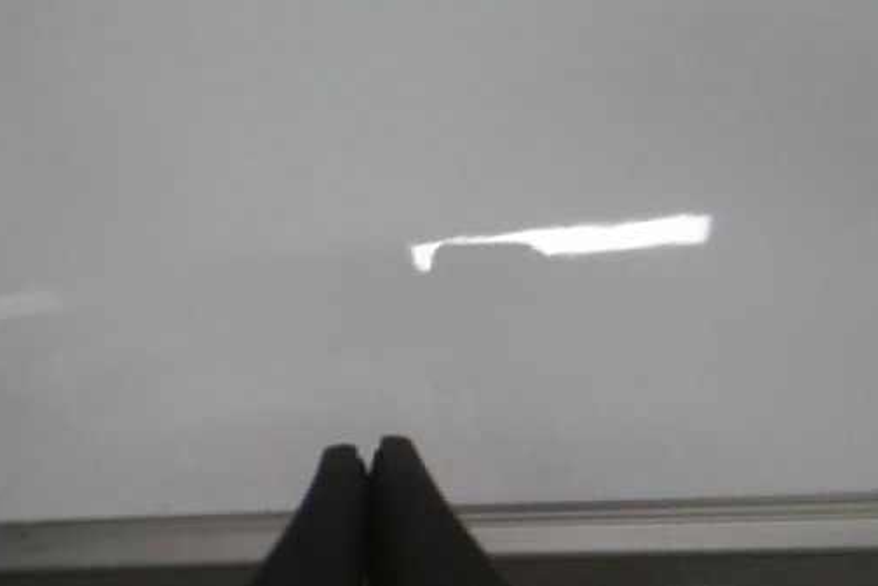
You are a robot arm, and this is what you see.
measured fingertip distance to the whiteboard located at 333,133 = 20 cm
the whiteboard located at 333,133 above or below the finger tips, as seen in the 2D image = above
